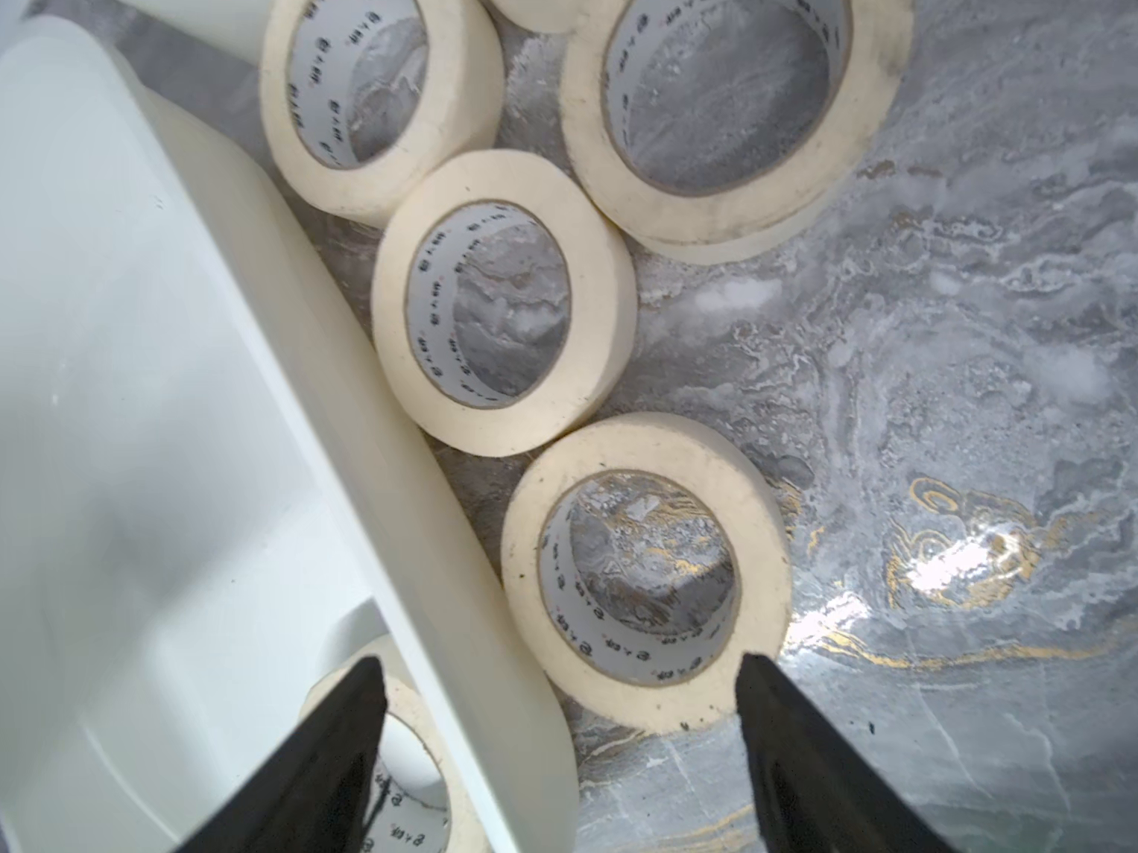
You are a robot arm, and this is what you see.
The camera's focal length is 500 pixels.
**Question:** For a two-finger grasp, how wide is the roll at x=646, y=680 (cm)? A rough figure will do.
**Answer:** Around 11cm

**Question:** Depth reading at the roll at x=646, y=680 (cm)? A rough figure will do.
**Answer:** Around 20cm

